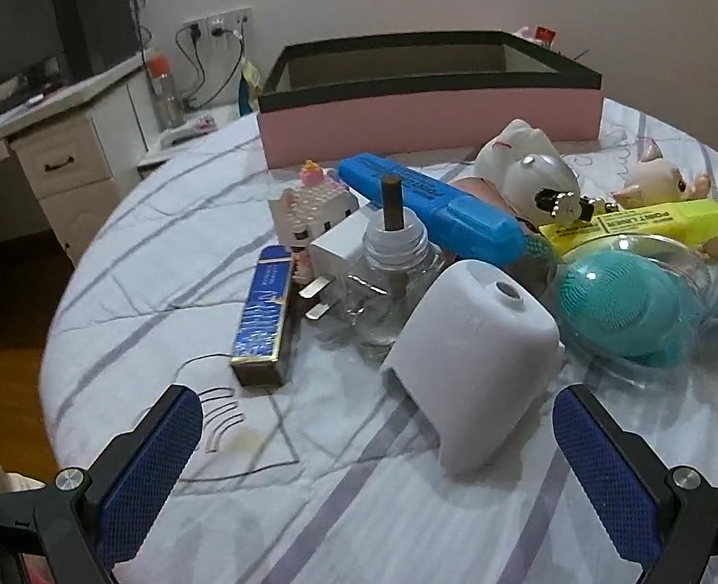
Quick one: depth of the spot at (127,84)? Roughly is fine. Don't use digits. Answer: one hundred centimetres
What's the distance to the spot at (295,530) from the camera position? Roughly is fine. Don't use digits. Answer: twelve centimetres
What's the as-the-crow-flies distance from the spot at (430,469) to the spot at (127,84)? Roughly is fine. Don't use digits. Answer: one hundred thirty centimetres
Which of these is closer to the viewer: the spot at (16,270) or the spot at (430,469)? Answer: the spot at (430,469)
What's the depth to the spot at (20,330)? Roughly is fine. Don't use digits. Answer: one hundred twenty-five centimetres
